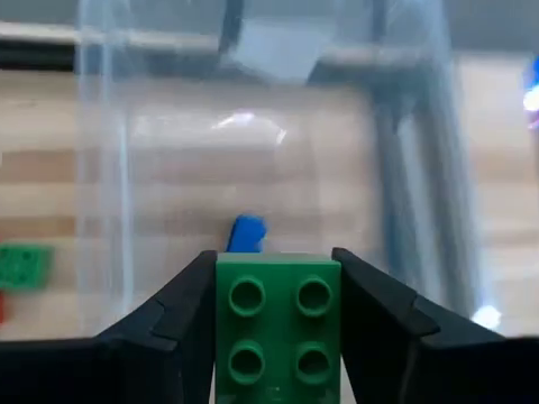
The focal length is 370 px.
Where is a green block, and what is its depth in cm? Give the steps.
Position in the image: (23, 259)
Edge pixels: (19, 289), (22, 245)
Size in pixels = √((22 − 19)² + (289 − 245)²) = 44 px
Physical size ≈ 3.1 cm
Depth = focal length × physical size / size in pixels = 370 × 3.1 / 44 = 26.1 cm
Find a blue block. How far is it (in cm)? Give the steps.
Position in the image: (249, 229)
Edge pixels: (231, 231), (261, 239)
Size in pixels = √((261 − 231)² + (239 − 231)²) = 31 px
Physical size ≈ 2.5 cm
Depth = focal length × physical size / size in pixels = 370 × 2.5 / 31 = 29.8 cm
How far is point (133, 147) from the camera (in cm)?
30.6
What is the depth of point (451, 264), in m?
0.316
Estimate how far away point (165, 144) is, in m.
0.310
